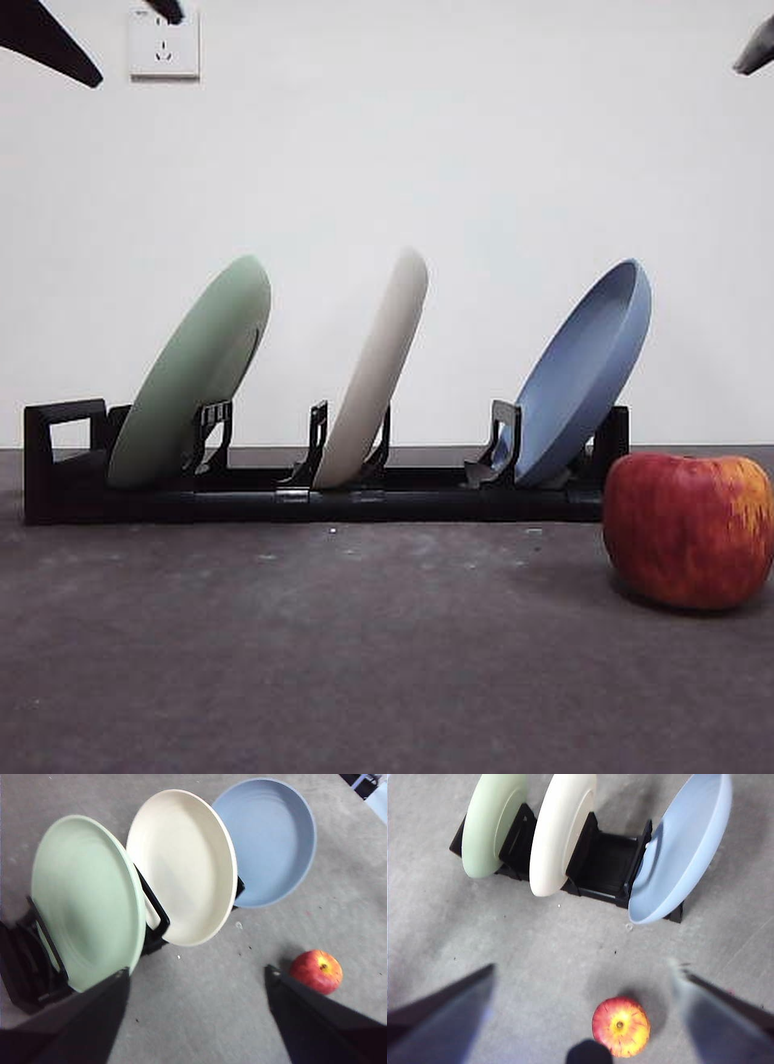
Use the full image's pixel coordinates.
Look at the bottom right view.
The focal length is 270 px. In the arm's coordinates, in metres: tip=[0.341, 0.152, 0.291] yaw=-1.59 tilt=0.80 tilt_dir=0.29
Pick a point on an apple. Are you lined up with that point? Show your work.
Apple: at (621, 1026)
Spot straight below the gripper: (637, 1005)
Error right in the picture ≈ -0.021 m
Error up in the picture ≈ -0.023 m
Picture right, in the arm's axes = (cos(yaw), sin(yaw)) = (cos(-1.59), sin(-1.59)) = (-0.019, -1.000)
Picture up, in the arm's axes = (-sin(yaw), cos(yaw)) = (1.000, -0.019)
Move = error right × picture right + error up × picture up = -0.021 × (-0.019, -1.000) + (-0.023) × (1.000, -0.019) = (-0.023, 0.021) m
Goal = tip + move = (0.341, 0.152) + (-0.023, 0.021) = (0.318, 0.173) m
Length of the move = √((-0.023)² + 0.021²) = 0.031 m
Lined up (within 0.02 m)? 0.031 ≥ 0.02, so no
